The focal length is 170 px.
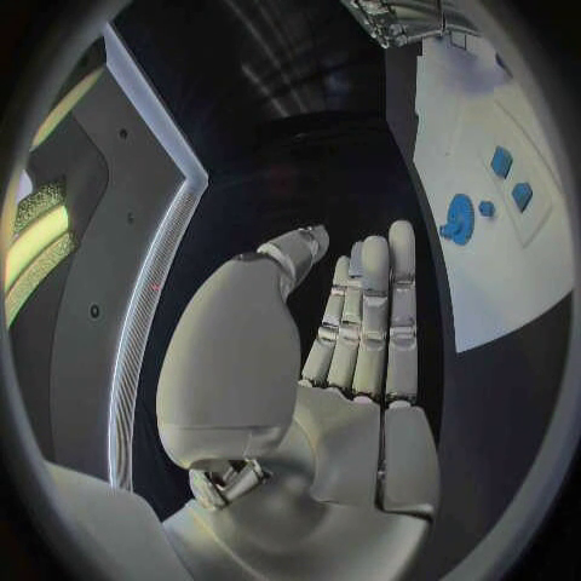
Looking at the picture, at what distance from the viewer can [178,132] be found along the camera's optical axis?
121.1 centimetres

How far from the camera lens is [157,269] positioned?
118.1 cm

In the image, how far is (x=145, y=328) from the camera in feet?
3.411

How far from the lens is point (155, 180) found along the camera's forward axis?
1.102m

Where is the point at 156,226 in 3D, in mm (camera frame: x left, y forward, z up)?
(1283, 1191, 479)

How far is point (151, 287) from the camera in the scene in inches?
44.13

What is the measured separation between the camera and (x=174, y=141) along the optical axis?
1.194 meters

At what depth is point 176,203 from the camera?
52.87 inches

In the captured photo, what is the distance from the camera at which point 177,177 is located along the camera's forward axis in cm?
132.7

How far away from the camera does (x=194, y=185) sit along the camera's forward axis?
5.025ft

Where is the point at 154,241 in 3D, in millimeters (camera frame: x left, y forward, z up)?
(1279, 1173, 361)
